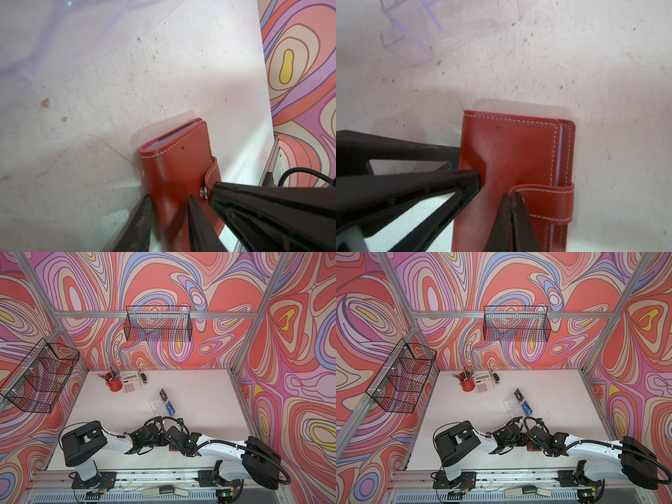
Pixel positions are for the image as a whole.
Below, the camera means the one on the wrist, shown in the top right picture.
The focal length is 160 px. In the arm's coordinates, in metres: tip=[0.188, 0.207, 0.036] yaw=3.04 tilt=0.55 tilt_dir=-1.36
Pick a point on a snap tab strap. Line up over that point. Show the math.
Snap tab strap: at (546, 202)
Spot straight below the gripper: (513, 184)
Gap right in the picture ≈ 0.023 m
Gap up in the picture ≈ -0.002 m
Picture right, in the arm's axes = (cos(yaw), sin(yaw)) = (cos(3.04), sin(3.04)) = (-0.995, 0.101)
Picture up, in the arm's axes = (-sin(yaw), cos(yaw)) = (-0.101, -0.995)
Move = gap right × picture right + gap up × picture up = 0.023 × (-0.995, 0.101) + (-0.002) × (-0.101, -0.995) = (-0.023, 0.004) m
New position = tip + move = (0.188, 0.207) + (-0.023, 0.004) = (0.165, 0.211) m
Length of the move = √((-0.023)² + 0.004²) = 0.023 m
Lined up to begin with (within 0.02 m)? 0.023 ≥ 0.02, so no
